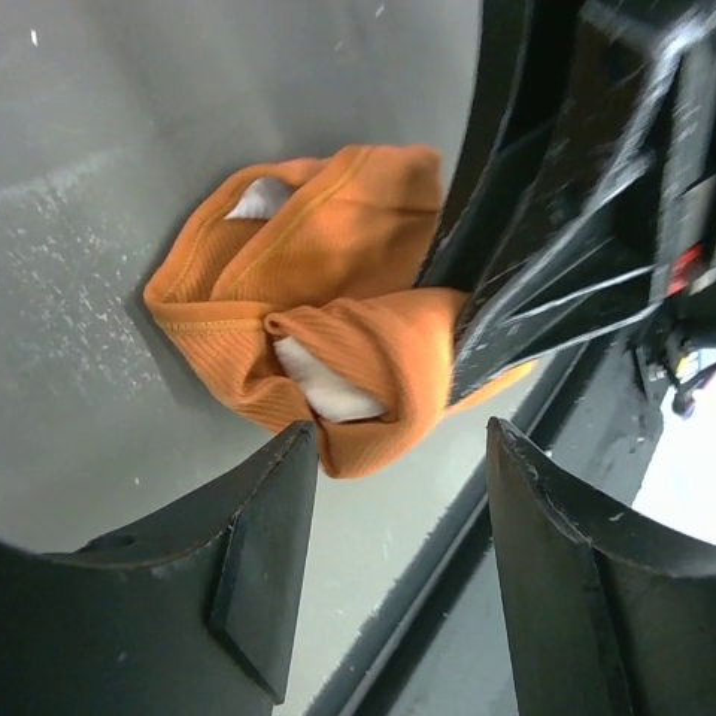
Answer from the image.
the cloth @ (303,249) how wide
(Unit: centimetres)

Around 8.3 cm across.

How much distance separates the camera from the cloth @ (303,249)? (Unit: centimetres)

About 17.8 cm.

